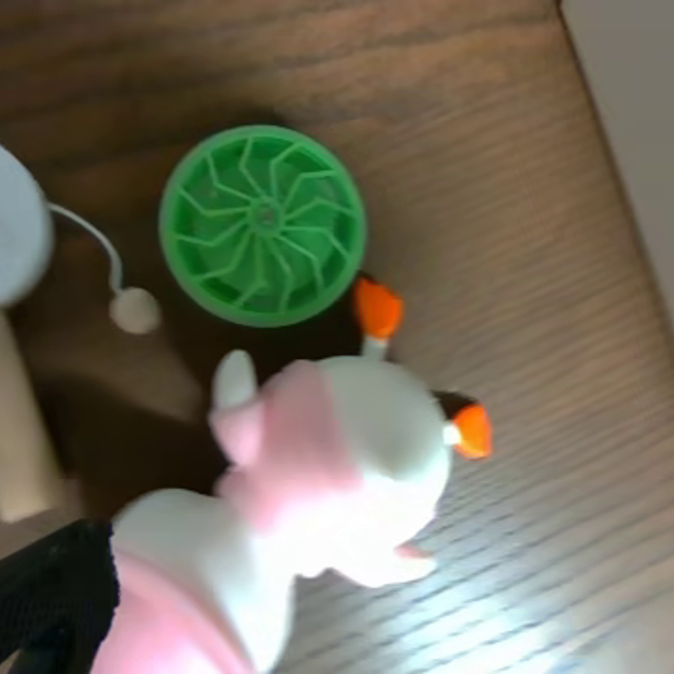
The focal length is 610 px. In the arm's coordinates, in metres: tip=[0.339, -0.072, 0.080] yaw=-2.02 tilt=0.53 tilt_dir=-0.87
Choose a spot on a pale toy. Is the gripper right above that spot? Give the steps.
Pale toy: pixel (337, 439)
Spot straight below the gripper: (347, 490)
Error right in the picture ≈ -0.002 m
Error up in the picture ≈ 0.011 m
Picture right, in the arm's axes = (cos(yaw), sin(yaw)) = (cos(-2.02), sin(-2.02)) = (-0.434, -0.901)
Picture up, in the arm's axes = (-sin(yaw), cos(yaw)) = (0.901, -0.434)
Move = error right × picture right + error up × picture up = -0.002 × (-0.434, -0.901) + 0.011 × (0.901, -0.434) = (0.011, -0.003) m
Goal = tip + move = (0.339, -0.072) + (0.011, -0.003) = (0.350, -0.075) m
Distance to move = √(0.011² + (-0.003)²) = 0.011 m
Lined up (within 0.02 m)? 0.011 < 0.02, so yes
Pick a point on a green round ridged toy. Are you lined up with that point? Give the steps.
Green round ridged toy: pixel (263, 206)
Spot straight below the gripper: (347, 490)
Error right in the picture ≈ -0.020 m
Error up in the picture ≈ 0.068 m
Picture right, in the arm's axes = (cos(yaw), sin(yaw)) = (cos(-2.02), sin(-2.02)) = (-0.434, -0.901)
Picture up, in the arm's axes = (-sin(yaw), cos(yaw)) = (0.901, -0.434)
Move = error right × picture right + error up × picture up = -0.020 × (-0.434, -0.901) + 0.068 × (0.901, -0.434) = (0.070, -0.011) m
Goal = tip + move = (0.339, -0.072) + (0.070, -0.011) = (0.409, -0.083) m
Distance to move = √(0.070² + (-0.011)²) = 0.071 m
Lined up (within 0.02 m)? 0.071 ≥ 0.02, so no
